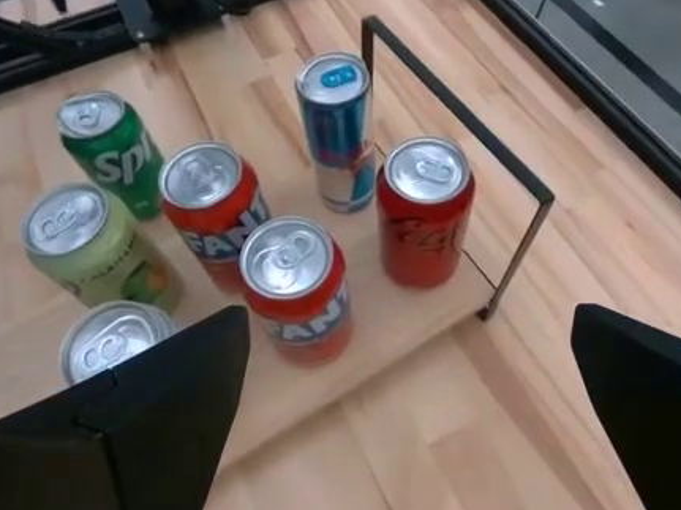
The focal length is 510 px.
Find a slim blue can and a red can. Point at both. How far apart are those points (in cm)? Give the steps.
Slim blue can: pixel (332, 81), depth ≈ 35.8 cm
Red can: pixel (424, 177), depth ≈ 32.7 cm
Difference across the image ≈ 9.3 cm
Depth difference = 35.8 − 32.7 = 3.1 cm
Total distance = √(difference across the image² + depth difference²) = √(9.3² + 3.1²) = 9.8 cm
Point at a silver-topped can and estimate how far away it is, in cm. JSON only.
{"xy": [125, 326], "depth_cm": 28.5}
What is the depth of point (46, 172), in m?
0.548
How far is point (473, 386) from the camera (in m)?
0.422
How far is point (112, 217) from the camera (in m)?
0.326
